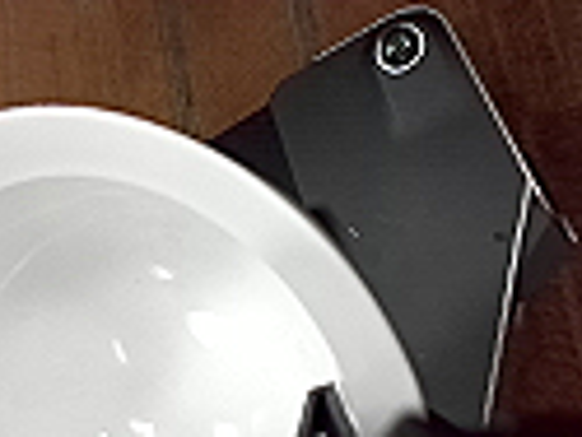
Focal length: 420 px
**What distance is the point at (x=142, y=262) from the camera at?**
15.5 centimetres

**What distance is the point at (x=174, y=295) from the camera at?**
15.7 centimetres

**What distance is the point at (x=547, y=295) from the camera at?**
62.9 centimetres

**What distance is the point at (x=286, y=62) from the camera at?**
84.7 centimetres

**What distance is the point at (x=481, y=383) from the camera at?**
36.3 centimetres

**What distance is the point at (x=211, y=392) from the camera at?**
15.5 centimetres

